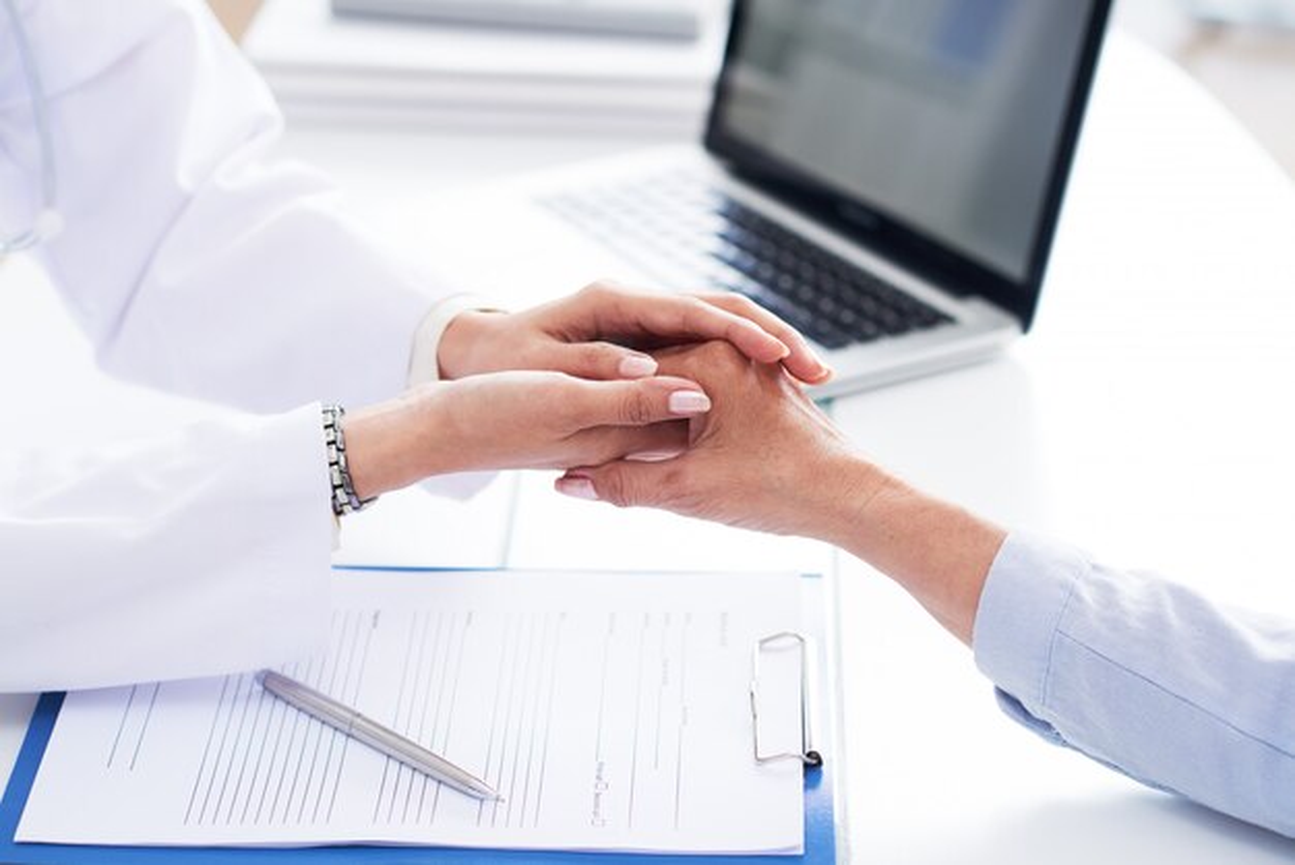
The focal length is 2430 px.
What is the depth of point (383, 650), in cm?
98.5
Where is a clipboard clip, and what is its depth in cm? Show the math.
Location: (805, 700)
Endpoints: (782, 632), (793, 758)
Span in the image = √((793 - 782)² + (758 - 632)²) = 126 px
Physical span ≈ 4.8 cm
Distance = focal length · physical span / span in the image = 2430 · 4.8 / 126 = 92.6 cm
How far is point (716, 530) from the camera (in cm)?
108.1
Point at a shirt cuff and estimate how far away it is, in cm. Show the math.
Location: (1025, 615)
Endpoints: (1008, 692), (1041, 539)
Span in the image = √((1041 - 1008)² + (692 - 539)²) = 157 px
Physical span ≈ 6.1 cm
Distance = focal length · physical span / span in the image = 2430 · 6.1 / 157 = 94.4 cm
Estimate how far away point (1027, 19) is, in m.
1.201
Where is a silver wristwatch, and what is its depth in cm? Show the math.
Location: (340, 466)
Endpoints: (327, 406), (350, 512)
Span in the image = √((350 - 327)² + (512 - 406)²) = 108 px
Physical span ≈ 4.4 cm
Distance = focal length · physical span / span in the image = 2430 · 4.4 / 108 = 99.0 cm
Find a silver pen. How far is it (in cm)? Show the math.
Location: (373, 735)
Endpoints: (257, 673), (501, 799)
Span in the image = √((501 - 257)² + (799 - 673)²) = 275 px
Physical span ≈ 10.6 cm
Distance = focal length · physical span / span in the image = 2430 · 10.6 / 275 = 93.7 cm
